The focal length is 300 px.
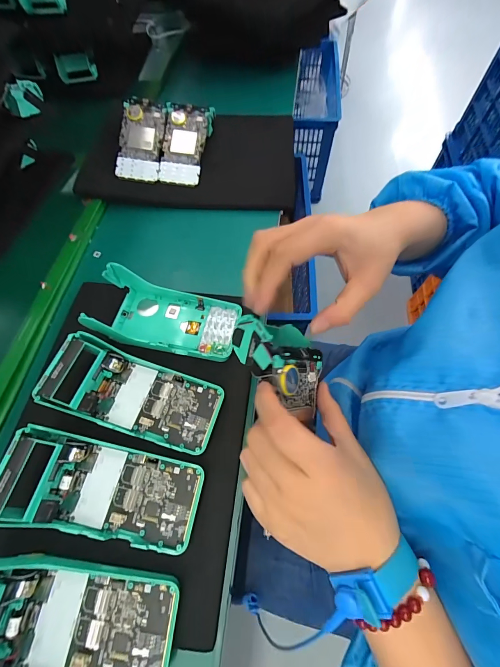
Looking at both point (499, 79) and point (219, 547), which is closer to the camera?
point (219, 547)

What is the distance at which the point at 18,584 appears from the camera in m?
0.237

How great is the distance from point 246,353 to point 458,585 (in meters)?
0.208

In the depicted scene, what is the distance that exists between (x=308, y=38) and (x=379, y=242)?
27.15 inches

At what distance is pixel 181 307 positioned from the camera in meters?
0.379

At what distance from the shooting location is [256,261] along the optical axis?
23.7 cm

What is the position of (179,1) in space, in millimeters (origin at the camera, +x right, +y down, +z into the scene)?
(-137, -644, 573)

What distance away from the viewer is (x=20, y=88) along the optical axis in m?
0.392

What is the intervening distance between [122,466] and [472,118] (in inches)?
53.06

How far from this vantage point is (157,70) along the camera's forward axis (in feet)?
2.490

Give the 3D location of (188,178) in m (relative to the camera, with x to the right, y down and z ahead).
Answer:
(-0.101, -0.252, 0.481)

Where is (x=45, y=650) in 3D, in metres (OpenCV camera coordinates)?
(-0.164, 0.254, 0.236)

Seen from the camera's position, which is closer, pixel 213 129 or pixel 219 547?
pixel 219 547

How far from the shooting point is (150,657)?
0.233 metres

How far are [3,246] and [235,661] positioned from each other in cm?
110.8

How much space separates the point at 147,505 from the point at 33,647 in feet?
0.411

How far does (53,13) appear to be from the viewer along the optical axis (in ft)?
1.635

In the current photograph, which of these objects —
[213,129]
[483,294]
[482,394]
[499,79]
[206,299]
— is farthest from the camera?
[499,79]

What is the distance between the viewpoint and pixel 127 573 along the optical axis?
25.3 centimetres

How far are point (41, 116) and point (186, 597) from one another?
2.098 ft

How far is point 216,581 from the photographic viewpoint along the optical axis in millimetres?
258

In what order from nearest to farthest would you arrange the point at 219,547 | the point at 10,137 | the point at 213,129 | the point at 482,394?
the point at 482,394
the point at 219,547
the point at 10,137
the point at 213,129
